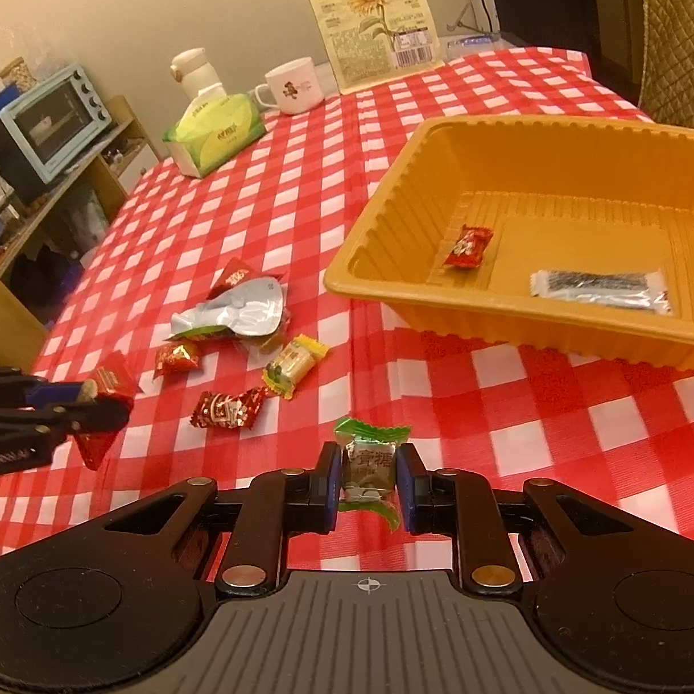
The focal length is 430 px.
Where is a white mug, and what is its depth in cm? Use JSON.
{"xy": [293, 86], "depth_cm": 58.0}
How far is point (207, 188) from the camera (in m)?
0.537
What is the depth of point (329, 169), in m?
0.453
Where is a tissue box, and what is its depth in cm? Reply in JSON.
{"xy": [216, 135], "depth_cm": 54.7}
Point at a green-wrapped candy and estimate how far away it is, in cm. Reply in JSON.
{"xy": [370, 462], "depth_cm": 13.5}
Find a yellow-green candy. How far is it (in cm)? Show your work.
Pixel: (293, 365)
Endpoints: (271, 391), (313, 339)
Span in the image = √((313 - 271)² + (391 - 339)²) = 67 px
Physical span ≈ 4.6 cm
Depth = focal length × physical span / span in the image = 430 × 4.6 / 67 = 29.5 cm
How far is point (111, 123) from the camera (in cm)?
116.5
